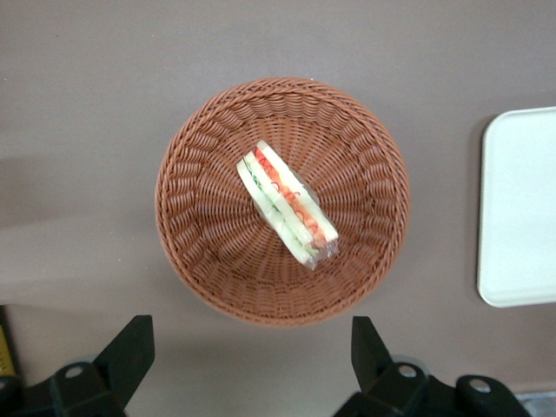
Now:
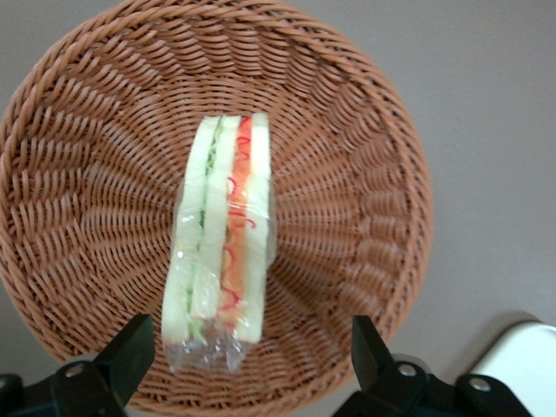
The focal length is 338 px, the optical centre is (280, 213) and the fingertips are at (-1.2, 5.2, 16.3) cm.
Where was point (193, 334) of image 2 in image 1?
[310, 252]
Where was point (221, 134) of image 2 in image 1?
[251, 166]
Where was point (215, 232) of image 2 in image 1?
[286, 209]
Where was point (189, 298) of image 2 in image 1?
[298, 240]
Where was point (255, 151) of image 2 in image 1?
[272, 161]
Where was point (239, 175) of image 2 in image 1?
[275, 178]
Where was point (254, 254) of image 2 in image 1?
[309, 204]
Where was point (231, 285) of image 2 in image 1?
[310, 223]
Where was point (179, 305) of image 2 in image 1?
[296, 245]
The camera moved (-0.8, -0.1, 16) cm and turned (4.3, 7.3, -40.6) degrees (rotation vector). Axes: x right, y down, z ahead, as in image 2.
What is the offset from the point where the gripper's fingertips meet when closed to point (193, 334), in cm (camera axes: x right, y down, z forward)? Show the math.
Match in image 1: (310, 252)
Lens distortion: small
Corrected for the turn = (310, 252) rotated by (-4.3, -7.3, 40.6) degrees = (229, 272)
Shift in y = 272 - 334 = -62 px
Pixels from centre = 272 - 213 = 59 px
Depth = (focal length × move down - pixels from centre × move ahead) / shift = (338 × (-0.1) - 59 × 16) / (-62) = (-33.8 - 944) / (-62) = -977.8 / (-62) = 15.8 cm
Right of the camera = (x - centre x) × depth / focal length = (193 - 280) × 15.8 / 338 = -4.1 cm
Down from the camera = (y - centre y) × depth / focal length = (334 - 213) × 15.8 / 338 = 5.7 cm
From the fingertips = (right, down, depth) - fingertips = (-4.1, 5.7, 15.8) - (-1.2, 5.2, 16.3) = (-2.9, 0.5, -0.5) cm
Between the fingers? maybe
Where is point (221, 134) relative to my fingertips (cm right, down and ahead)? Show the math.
Match in image 1: (251, 166)
Lens distortion: small
Corrected for the turn = (251, 166) rotated by (-4.3, -7.3, 40.6) degrees = (240, 167)
Shift in y = 167 - 134 = 33 px
Pixels from centre = 167 - 213 = -46 px
Depth = (focal length × move down - pixels from centre × move ahead) / shift = (338 × (-0.1) - (-46) × 16) / 33 = (-33.8 - (-736)) / 33 = 702.2 / 33 = 21.3 cm
Right of the camera = (x - centre x) × depth / focal length = (221 - 280) × 21.3 / 338 = -3.7 cm
Down from the camera = (y - centre y) × depth / focal length = (134 - 213) × 21.3 / 338 = -5.0 cm
From the fingertips = (right, down, depth) - fingertips = (-3.7, -5.0, 21.3) - (-1.2, 5.2, 16.3) = (-2.5, -10.2, 5.0) cm
Between the fingers? no
